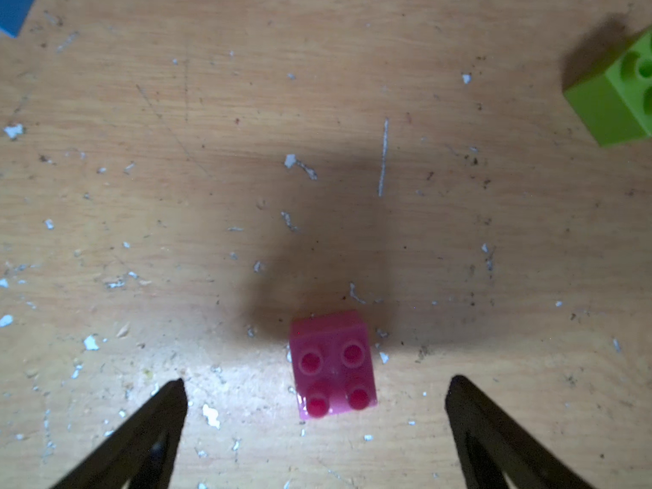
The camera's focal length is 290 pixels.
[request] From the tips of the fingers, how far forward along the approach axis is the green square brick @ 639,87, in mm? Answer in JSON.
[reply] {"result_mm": 64}
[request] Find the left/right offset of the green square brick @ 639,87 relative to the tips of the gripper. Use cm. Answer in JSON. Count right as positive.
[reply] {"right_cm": 13.1}
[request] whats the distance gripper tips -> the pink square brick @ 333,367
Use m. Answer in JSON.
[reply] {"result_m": 0.019}
